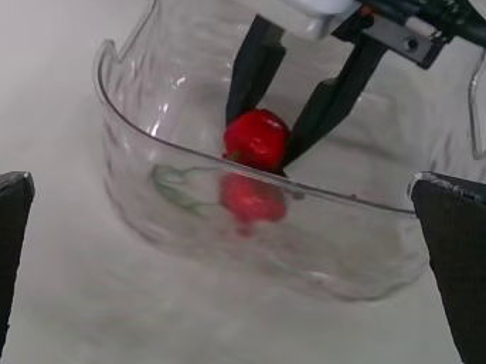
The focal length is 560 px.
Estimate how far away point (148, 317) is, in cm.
21.8
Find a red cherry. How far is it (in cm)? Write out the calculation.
Location: (257, 138)
Opposite edges: (227, 128), (285, 147)
Apparent size = √((285 − 227)² + (147 − 128)²) = 61 px
Actual size ≈ 2.8 cm
Depth = focal length × actual size / apparent size = 560 × 2.8 / 61 = 25.7 cm
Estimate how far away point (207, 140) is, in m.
0.281
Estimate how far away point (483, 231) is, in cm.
7.8
